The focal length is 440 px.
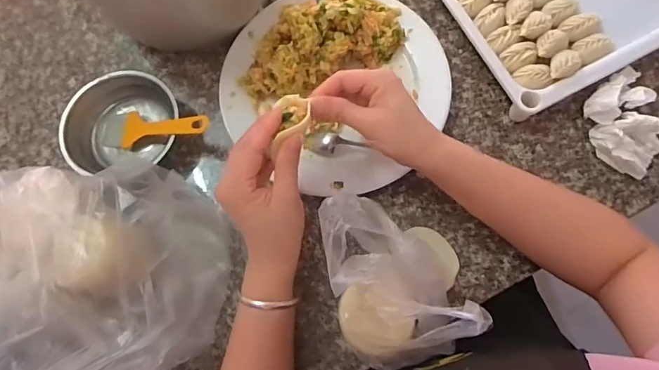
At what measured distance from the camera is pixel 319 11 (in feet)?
1.444

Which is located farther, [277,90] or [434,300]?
[277,90]

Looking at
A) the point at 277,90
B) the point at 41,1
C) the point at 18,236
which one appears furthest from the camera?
the point at 41,1

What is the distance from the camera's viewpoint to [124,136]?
0.497 metres

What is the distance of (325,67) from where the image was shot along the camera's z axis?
456 mm

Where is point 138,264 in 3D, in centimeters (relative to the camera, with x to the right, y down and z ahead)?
(-17.1, 7.1, 41.6)

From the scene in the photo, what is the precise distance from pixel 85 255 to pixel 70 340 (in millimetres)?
69

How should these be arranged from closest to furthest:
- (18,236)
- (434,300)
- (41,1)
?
1. (434,300)
2. (18,236)
3. (41,1)

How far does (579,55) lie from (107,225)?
498mm

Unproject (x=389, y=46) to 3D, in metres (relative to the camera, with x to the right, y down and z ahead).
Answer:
(0.069, -0.156, 0.475)

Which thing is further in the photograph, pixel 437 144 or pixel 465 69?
pixel 465 69

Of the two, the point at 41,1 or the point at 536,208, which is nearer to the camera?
the point at 536,208

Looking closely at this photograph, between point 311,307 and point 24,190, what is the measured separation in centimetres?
28.4

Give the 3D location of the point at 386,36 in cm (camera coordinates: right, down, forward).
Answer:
(6.4, -16.5, 46.6)

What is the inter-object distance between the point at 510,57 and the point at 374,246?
0.838ft

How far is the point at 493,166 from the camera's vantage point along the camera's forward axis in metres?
0.376

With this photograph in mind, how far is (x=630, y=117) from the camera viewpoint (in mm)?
422

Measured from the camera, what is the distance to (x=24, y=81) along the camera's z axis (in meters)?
0.532

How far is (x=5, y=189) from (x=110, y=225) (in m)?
0.096

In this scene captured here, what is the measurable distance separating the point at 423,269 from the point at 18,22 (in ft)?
1.859

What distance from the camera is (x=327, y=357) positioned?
0.440m

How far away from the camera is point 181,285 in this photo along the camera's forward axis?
42.1cm

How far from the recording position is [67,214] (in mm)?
411
